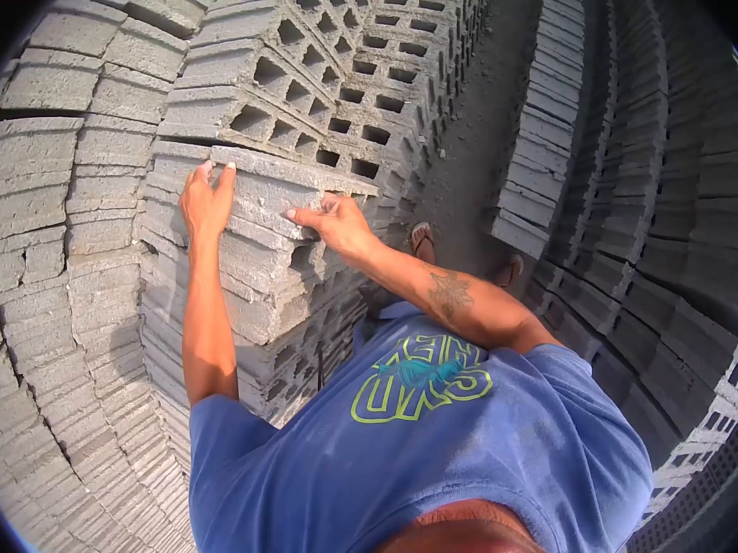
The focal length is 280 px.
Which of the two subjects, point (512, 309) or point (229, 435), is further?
point (512, 309)

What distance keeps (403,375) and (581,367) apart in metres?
0.187

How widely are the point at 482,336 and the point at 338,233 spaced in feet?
0.719

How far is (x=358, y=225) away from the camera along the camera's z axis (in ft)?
1.181

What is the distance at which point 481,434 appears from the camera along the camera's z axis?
0.493 ft

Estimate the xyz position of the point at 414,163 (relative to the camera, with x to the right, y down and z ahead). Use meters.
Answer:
(0.147, -0.372, 0.869)

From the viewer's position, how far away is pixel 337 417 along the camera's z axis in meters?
0.205

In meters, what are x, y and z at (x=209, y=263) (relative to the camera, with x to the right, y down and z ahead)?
(-0.211, -0.020, 0.334)

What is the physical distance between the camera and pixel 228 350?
0.346 metres

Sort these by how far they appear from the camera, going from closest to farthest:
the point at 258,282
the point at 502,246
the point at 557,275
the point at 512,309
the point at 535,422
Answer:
the point at 535,422 → the point at 512,309 → the point at 258,282 → the point at 557,275 → the point at 502,246

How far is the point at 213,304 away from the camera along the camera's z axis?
1.104 feet

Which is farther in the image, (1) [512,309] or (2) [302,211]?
(2) [302,211]

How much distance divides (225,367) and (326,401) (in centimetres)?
18.8

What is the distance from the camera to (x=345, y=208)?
36.4 cm

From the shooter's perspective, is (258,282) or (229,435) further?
(258,282)

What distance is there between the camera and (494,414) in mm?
165

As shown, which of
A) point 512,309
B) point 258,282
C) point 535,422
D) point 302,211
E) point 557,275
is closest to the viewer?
point 535,422

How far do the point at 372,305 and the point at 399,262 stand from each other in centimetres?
26.0

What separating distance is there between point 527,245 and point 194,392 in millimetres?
947

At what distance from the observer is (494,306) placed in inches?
12.32

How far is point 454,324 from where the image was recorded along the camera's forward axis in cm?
34.6

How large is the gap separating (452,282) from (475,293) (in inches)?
1.22

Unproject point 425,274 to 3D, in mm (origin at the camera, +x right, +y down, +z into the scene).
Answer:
(69, -2, 345)
